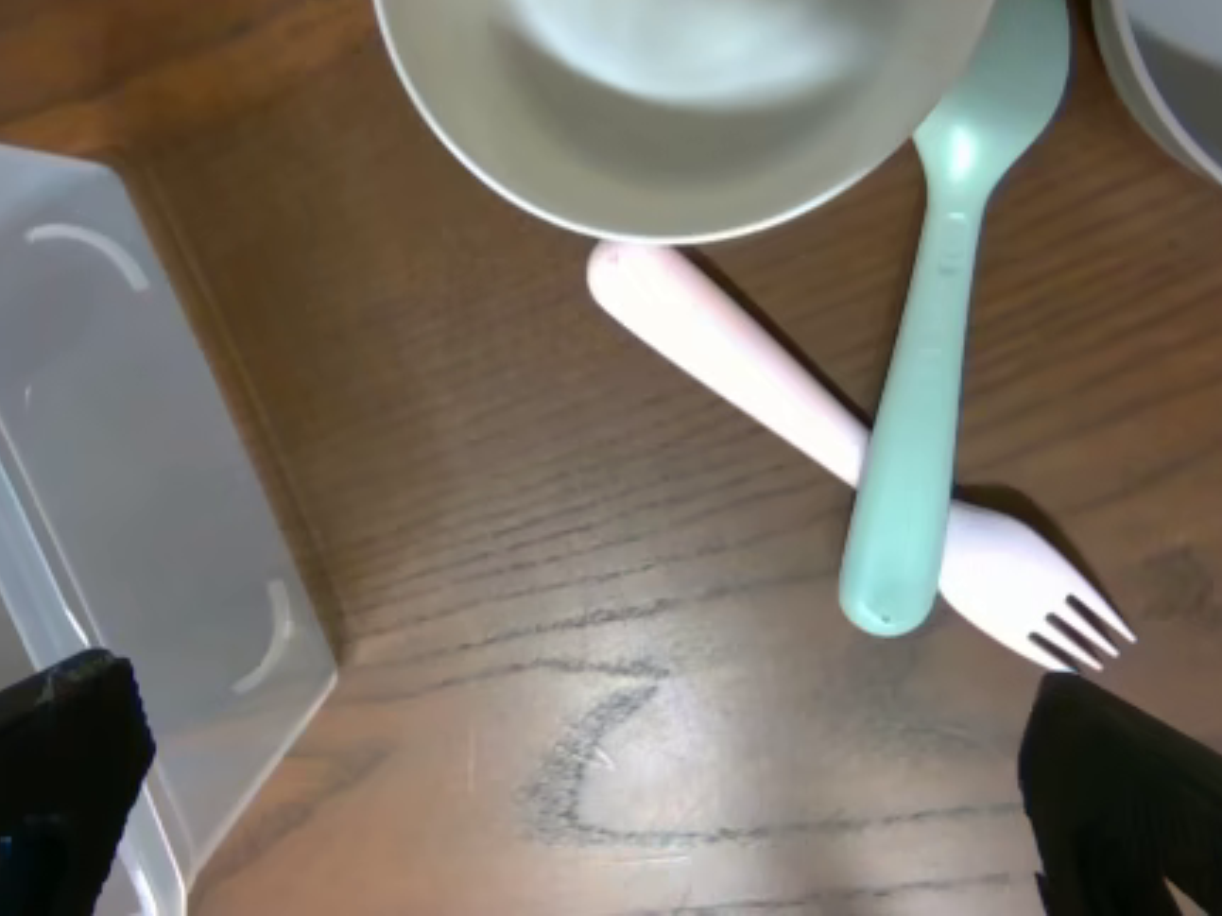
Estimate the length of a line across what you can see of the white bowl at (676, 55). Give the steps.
Physical size ~ 11.0 cm
Edges: (398, 68), (962, 68)
Size in the image = 962 - 398 = 564 px
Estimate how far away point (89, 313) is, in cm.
20.7
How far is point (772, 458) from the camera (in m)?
0.228
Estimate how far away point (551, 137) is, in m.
0.222
